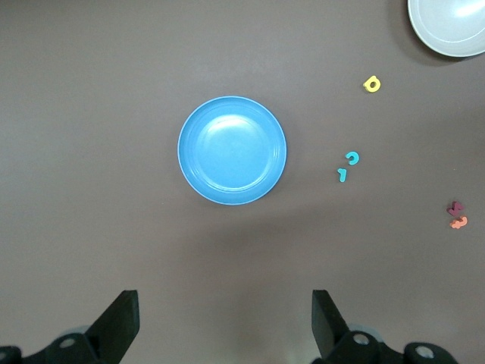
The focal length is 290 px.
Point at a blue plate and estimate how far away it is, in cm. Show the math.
Location: (231, 140)
Opposite edges: (178, 150), (286, 150)
Span in pixels = 286 - 178 = 108 px
Actual span ≈ 19.7 cm
Depth = focal length · actual span / span in pixels = 290 · 19.7 / 108 = 52.9 cm
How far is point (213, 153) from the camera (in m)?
0.55
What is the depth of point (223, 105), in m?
0.53
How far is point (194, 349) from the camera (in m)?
0.65
